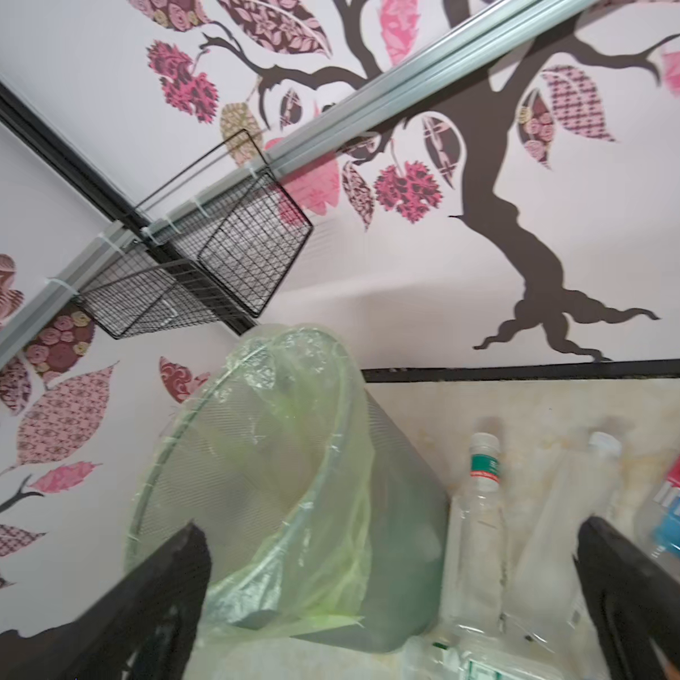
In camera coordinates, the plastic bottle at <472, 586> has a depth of 15.5 inches.
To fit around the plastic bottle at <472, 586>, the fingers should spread 2.5 inches.
